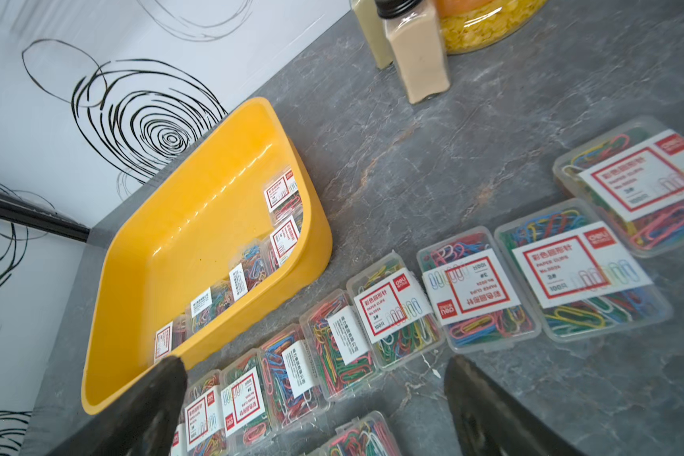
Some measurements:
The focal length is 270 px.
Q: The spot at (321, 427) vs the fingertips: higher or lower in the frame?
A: lower
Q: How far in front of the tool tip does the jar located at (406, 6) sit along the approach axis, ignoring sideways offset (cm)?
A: 19.1cm
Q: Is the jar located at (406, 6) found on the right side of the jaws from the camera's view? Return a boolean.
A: true
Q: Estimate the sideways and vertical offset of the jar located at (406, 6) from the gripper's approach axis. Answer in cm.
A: 6.9cm right and 13.2cm up
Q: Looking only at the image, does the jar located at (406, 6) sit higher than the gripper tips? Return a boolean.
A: true
